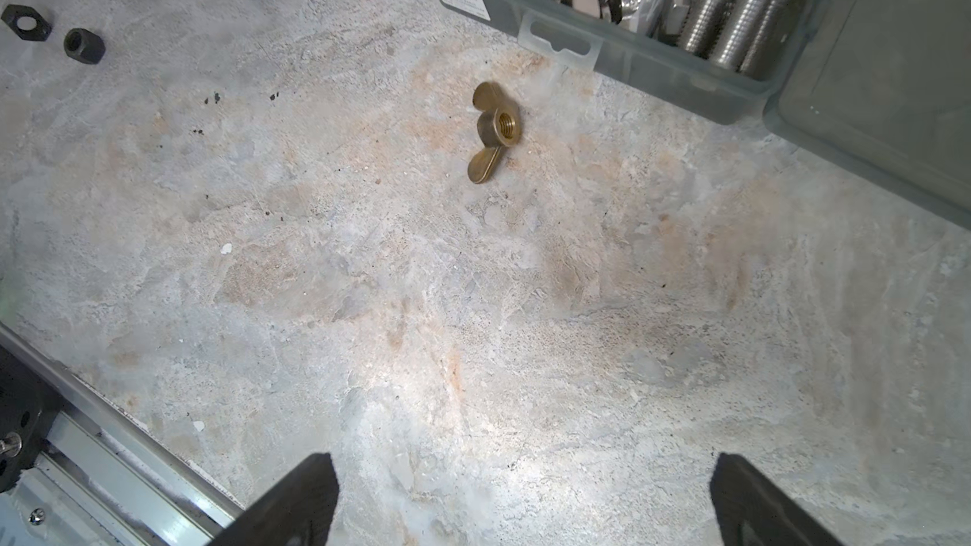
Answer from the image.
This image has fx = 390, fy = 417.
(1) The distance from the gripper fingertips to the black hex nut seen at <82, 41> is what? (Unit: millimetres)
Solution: About 440 mm from the black hex nut seen at <82, 41>.
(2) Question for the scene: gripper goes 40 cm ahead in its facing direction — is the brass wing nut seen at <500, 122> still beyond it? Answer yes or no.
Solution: no
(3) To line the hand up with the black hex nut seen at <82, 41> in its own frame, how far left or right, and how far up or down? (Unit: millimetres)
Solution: The sideways and vertical offset from the gripper's axis to the black hex nut seen at <82, 41> is 332 mm to the left and 90 mm up.
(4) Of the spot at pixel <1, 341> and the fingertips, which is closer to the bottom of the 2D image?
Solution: The fingertips are nearer the bottom of the 2D image than the spot at pixel <1, 341>.
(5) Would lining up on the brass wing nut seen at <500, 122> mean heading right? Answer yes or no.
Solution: no
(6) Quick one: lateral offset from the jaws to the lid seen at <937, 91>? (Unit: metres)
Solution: Approximately 0.216 m to the right.
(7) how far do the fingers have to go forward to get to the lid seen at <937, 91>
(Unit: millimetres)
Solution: Roughly 149 mm.
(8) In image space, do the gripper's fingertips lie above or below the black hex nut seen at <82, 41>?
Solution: The gripper's fingertips appear below the black hex nut seen at <82, 41> in the image.
